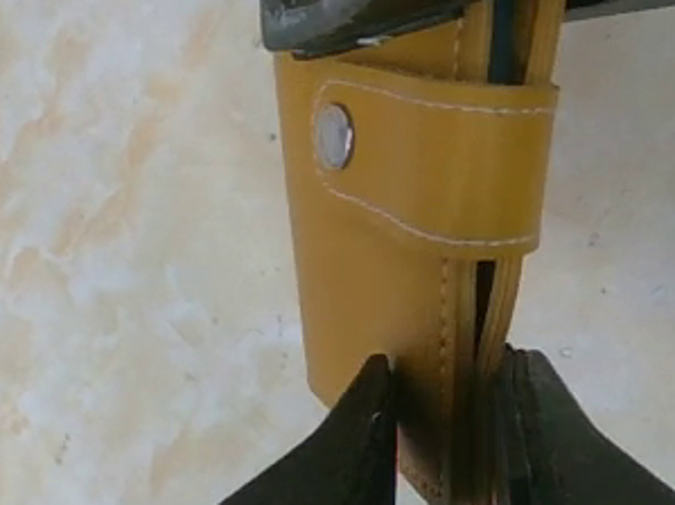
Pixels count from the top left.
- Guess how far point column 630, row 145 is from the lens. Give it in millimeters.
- 232 mm.
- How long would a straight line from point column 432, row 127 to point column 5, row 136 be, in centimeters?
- 20.7 cm.
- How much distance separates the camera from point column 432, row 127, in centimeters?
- 11.4 cm.
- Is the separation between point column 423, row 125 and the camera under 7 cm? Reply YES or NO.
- NO.
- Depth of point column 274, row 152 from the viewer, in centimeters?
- 26.4 cm.
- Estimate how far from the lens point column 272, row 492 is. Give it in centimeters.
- 9.6 cm.
